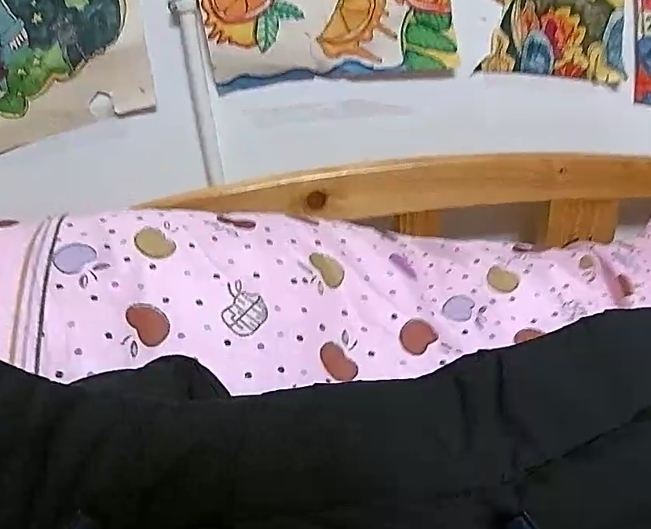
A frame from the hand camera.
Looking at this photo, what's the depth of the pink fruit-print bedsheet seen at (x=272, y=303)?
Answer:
21.9 centimetres
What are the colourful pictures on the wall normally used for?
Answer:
Decorating the room
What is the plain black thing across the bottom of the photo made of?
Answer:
Fabric
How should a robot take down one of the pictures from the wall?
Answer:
Gently, without tearing or creasing it
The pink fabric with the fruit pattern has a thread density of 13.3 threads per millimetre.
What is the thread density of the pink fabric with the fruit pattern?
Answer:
Its thread density is 13.3 threads per millimetre.
